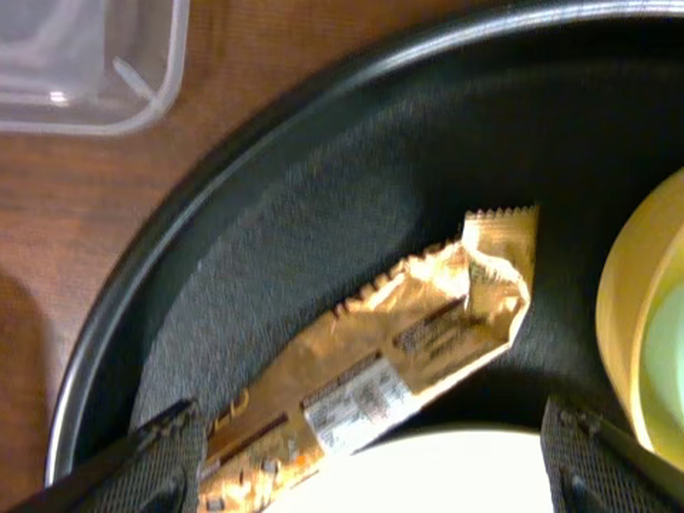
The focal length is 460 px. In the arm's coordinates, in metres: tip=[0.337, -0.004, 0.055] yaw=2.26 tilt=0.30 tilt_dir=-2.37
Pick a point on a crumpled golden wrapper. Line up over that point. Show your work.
Crumpled golden wrapper: at (391, 349)
Where the gripper would land: (378, 341)
Gap right in the image ~ 0.003 m
Gap up in the image ~ -0.003 m
Image right, in the arm's axes = (cos(yaw), sin(yaw)) = (cos(2.26), sin(2.26)) = (-0.636, 0.772)
Image up, in the arm's axes = (-sin(yaw), cos(yaw)) = (-0.772, -0.636)
Move = gap right * image right + gap up * image up = 0.003 * (-0.636, 0.772) + (-0.003) * (-0.772, -0.636) = (0.000, 0.004) m
New position = tip + move = (0.337, -0.004) + (0.000, 0.004) = (0.337, 0.000) m
Distance to move = sqrt(0.000**2 + 0.004**2) = 0.004 m
Already lined up (within 0.02 m)? 0.004 < 0.02, so yes
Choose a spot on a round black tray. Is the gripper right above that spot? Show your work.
Round black tray: at (278, 171)
Where the gripper would land: (378, 341)
Gap right in the image ~ -0.033 m
Gap up in the image ~ 0.052 m
Image right, in the arm's axes = (cos(yaw), sin(yaw)) = (cos(2.26), sin(2.26)) = (-0.636, 0.772)
Image up, in the arm's axes = (-sin(yaw), cos(yaw)) = (-0.772, -0.636)
Move = gap right * image right + gap up * image up = -0.033 * (-0.636, 0.772) + 0.052 * (-0.772, -0.636) = (-0.019, -0.059) m
New position = tip + move = (0.337, -0.004) + (-0.019, -0.059) = (0.318, -0.063) m
Distance to move = sqrt((-0.019)**2 + (-0.059)**2) = 0.062 m
Lined up (within 0.02 m)? 0.062 >= 0.02, so no
